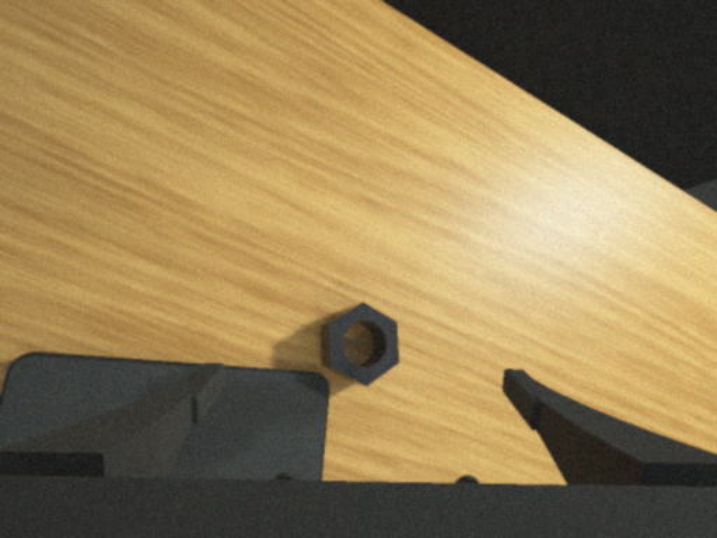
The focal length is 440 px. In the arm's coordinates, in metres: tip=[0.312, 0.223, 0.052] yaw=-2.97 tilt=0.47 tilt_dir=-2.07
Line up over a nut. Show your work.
Nut: pixel (380, 348)
Going straight down, the gripper lands at: (312, 369)
Gap right in the image ~ 0.036 m
Gap up in the image ~ 0.012 m
Image right, in the arm's axes = (cos(yaw), sin(yaw)) = (cos(-2.97), sin(-2.97)) = (-0.985, -0.171)
Image up, in the arm's axes = (-sin(yaw), cos(yaw)) = (0.171, -0.985)
Move = gap right * image right + gap up * image up = 0.036 * (-0.985, -0.171) + 0.012 * (0.171, -0.985) = (-0.033, -0.018) m
Goal = tip + move = (0.312, 0.223) + (-0.033, -0.018) = (0.279, 0.205) m
Length of the move = sqrt((-0.033)**2 + (-0.018)**2) = 0.038 m
Lined up already (within 0.02 m)? 0.038 >= 0.02, so no
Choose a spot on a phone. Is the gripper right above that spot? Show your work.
Phone: pixel (226, 443)
Going straight down, the gripper lands at: (312, 369)
Gap right in the image ~ -0.044 m
Gap up in the image ~ -0.035 m
Image right, in the arm's axes = (cos(yaw), sin(yaw)) = (cos(-2.97), sin(-2.97)) = (-0.985, -0.171)
Image up, in the arm's axes = (-sin(yaw), cos(yaw)) = (0.171, -0.985)
Move = gap right * image right + gap up * image up = -0.044 * (-0.985, -0.171) + (-0.035) * (0.171, -0.985) = (0.037, 0.042) m
Goal = tip + move = (0.312, 0.223) + (0.037, 0.042) = (0.349, 0.265) m
Length of the move = sqrt(0.037**2 + 0.042**2) = 0.056 m
Lined up (within 0.02 m)? 0.056 >= 0.02, so no
